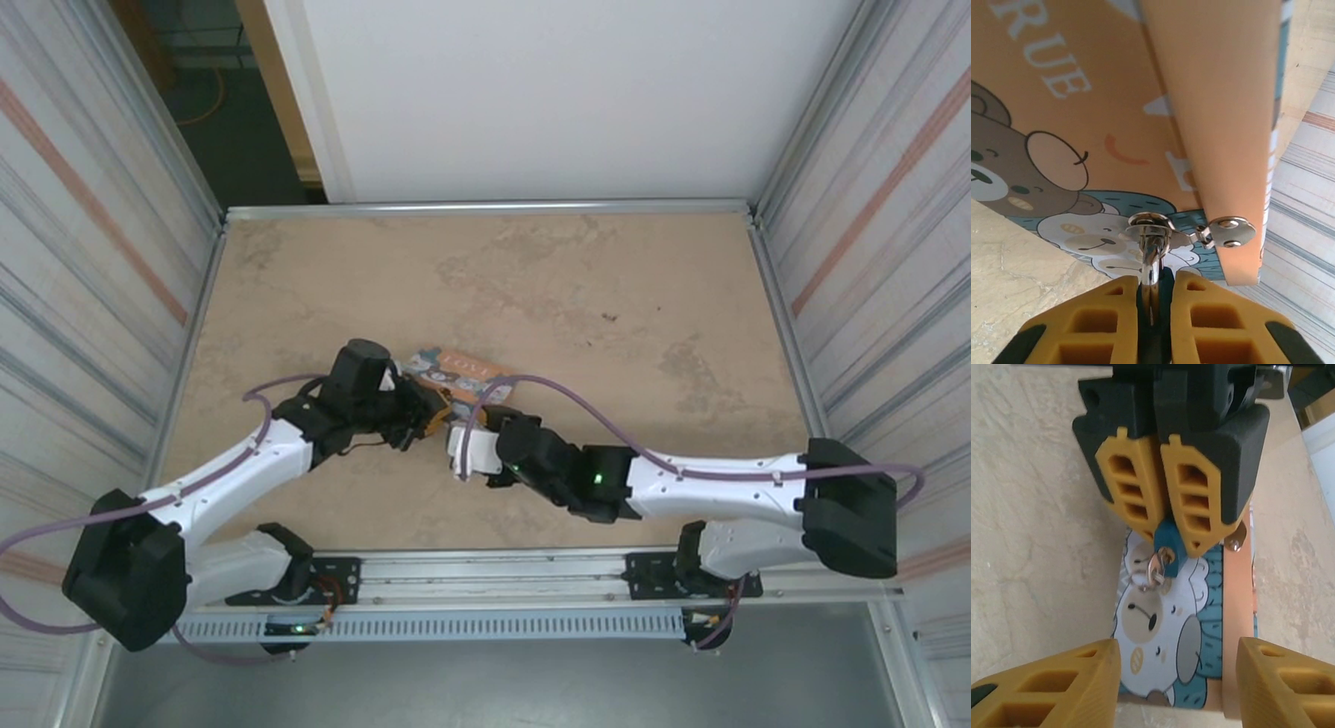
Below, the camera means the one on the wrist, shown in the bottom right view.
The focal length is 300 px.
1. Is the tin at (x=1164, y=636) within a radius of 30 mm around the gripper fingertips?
no
